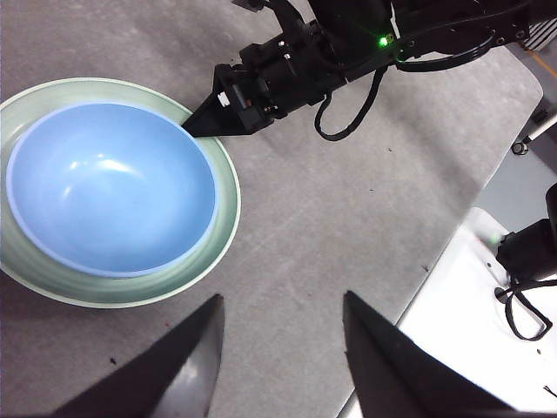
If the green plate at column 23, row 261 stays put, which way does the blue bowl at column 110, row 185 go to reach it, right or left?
left

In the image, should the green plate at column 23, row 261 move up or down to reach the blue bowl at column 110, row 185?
up

